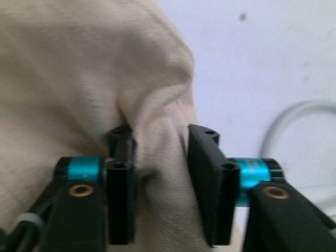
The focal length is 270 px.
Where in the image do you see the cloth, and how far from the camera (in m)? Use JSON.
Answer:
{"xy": [25, 99], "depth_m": 0.092}

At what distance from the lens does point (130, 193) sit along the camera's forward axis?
0.08 meters

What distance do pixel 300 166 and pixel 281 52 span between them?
7.9 cm

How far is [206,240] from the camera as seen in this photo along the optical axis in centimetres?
8.6

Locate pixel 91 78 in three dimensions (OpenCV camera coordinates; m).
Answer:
(-0.028, -0.018, 0.099)

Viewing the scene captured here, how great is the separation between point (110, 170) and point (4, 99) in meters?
0.05

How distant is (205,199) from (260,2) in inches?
6.76

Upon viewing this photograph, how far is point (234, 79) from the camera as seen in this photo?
170mm

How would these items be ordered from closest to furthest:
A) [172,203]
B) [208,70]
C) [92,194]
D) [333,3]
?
[92,194] < [172,203] < [208,70] < [333,3]

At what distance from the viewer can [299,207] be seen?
0.229 feet

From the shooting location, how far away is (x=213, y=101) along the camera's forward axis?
0.16 meters

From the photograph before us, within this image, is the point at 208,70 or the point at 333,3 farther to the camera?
the point at 333,3

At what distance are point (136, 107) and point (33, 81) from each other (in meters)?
0.04

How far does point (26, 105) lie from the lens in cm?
9.2

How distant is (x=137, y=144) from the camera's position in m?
0.10

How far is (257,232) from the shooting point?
72 millimetres

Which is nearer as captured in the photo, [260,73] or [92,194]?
[92,194]

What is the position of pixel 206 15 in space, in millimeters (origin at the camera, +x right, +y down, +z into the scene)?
(24, -70, 178)
